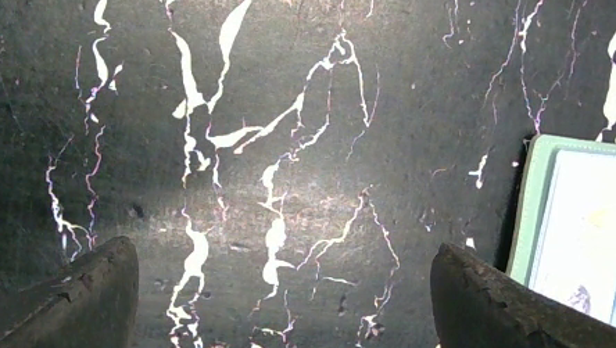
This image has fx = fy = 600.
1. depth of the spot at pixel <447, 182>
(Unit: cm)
That's 27.7 cm.
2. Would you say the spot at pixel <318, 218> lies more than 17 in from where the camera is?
no
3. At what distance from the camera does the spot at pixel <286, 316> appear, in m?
Depth: 0.264 m.
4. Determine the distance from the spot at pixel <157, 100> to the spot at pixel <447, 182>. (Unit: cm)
13.5 cm
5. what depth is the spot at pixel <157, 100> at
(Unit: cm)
About 22.7 cm.
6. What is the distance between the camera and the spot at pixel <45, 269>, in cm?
Approximately 22.5 cm.
